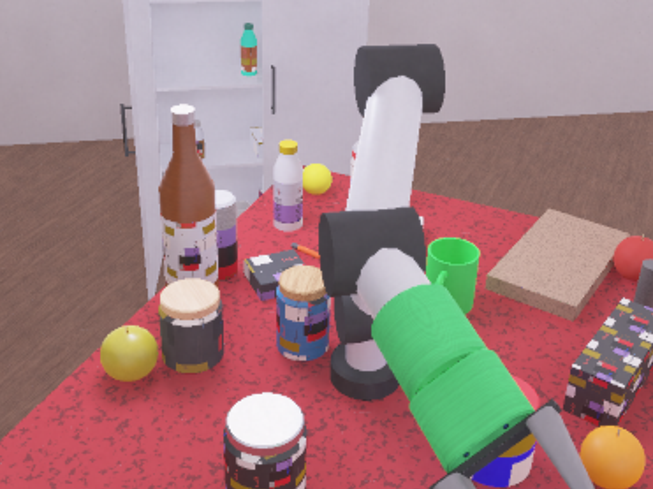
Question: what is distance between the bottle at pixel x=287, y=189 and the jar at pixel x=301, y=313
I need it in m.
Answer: About 0.34 m.

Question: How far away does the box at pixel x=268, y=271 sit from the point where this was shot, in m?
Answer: About 1.29 m.

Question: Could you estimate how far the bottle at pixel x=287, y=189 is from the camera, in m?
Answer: About 1.41 m.

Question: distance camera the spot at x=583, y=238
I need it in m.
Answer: About 1.40 m.

